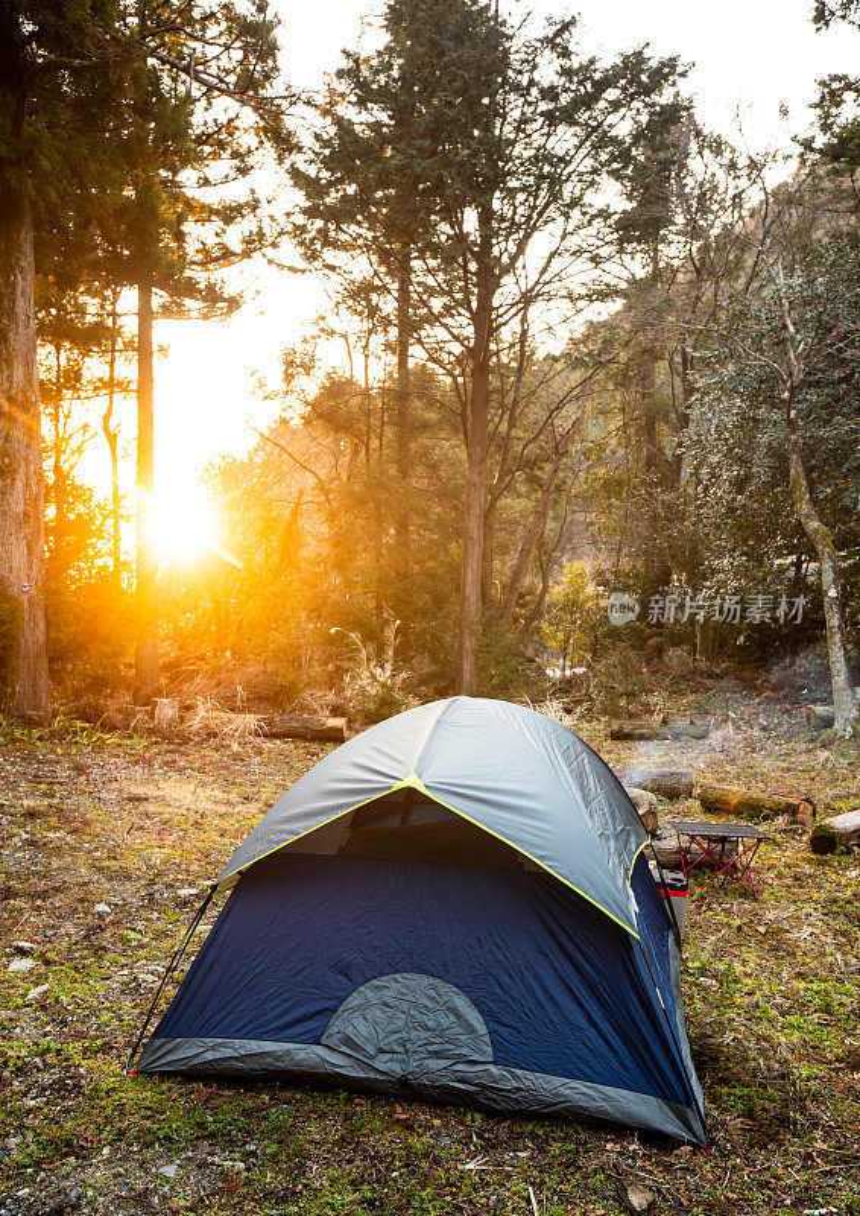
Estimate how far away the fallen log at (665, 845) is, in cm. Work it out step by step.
Edges: (666, 825), (666, 869)
Real span ~ 31.8 cm
Apparent span = 869 - 825 = 44 px
Focal length ~ 800 px
Distance from the camera = focal length * real span / apparent span = 800 * 31.8 / 44 = 578.2 cm
